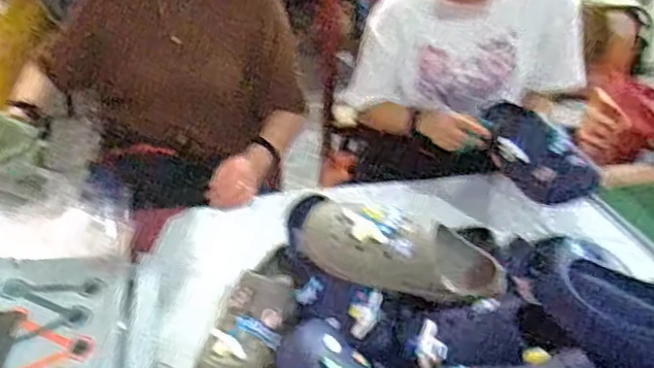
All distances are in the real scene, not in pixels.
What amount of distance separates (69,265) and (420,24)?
768 millimetres

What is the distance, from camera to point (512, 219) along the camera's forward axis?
3.767 feet

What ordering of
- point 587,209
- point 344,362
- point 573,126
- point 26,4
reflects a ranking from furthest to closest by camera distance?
1. point 26,4
2. point 573,126
3. point 587,209
4. point 344,362

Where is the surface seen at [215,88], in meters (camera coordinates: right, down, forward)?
(-0.223, -0.192, 1.320)

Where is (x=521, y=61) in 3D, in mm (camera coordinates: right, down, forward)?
(371, -235, 1304)

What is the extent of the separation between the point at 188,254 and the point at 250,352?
27.4 centimetres

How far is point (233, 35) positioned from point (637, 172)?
803mm

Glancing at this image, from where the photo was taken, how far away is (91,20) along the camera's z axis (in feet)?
4.261

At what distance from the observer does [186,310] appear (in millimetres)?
994

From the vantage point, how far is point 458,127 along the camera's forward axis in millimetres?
1232

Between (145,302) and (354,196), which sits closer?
(145,302)

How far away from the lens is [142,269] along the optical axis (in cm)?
94.0

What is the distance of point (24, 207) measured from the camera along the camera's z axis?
103.7 centimetres

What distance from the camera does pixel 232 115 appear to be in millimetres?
1339

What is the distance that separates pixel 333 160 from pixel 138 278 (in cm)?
85.1

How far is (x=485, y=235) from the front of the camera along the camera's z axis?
997 mm

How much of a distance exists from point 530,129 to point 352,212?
45.4cm

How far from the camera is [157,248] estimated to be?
3.515 ft

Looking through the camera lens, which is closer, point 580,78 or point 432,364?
point 432,364

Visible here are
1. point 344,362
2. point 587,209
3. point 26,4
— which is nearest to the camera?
point 344,362

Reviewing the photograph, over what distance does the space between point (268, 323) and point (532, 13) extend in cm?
77.7

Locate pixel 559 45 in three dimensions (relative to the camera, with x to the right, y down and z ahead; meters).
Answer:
(0.447, -0.266, 1.316)

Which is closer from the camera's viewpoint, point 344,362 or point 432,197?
point 344,362
